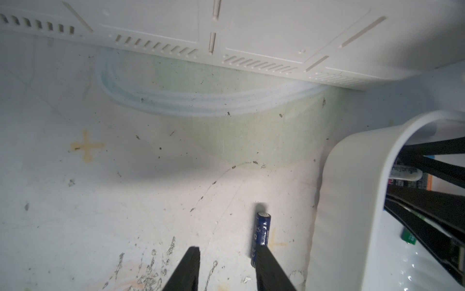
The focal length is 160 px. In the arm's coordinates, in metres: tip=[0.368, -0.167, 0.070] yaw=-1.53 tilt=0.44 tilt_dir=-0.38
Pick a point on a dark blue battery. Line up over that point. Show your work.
Dark blue battery: pixel (264, 217)
Going straight down, the gripper lands at: (216, 207)
Offset right in the image: about 0.043 m
Offset up in the image: about -0.008 m
Image right, in the arm's axes = (cos(yaw), sin(yaw)) = (cos(-1.53), sin(-1.53)) = (0.041, -0.999)
Image up, in the arm's axes = (-sin(yaw), cos(yaw)) = (0.999, 0.041)
Move = offset right * image right + offset up * image up = 0.043 * (0.041, -0.999) + (-0.008) * (0.999, 0.041) = (-0.006, -0.043) m
Goal = tip + move = (0.368, -0.167) + (-0.006, -0.043) = (0.362, -0.210) m
Length of the move = sqrt((-0.006)^2 + (-0.043)^2) = 0.043 m
Lined up before the move (within 0.02 m)? 0.043 >= 0.02, so no
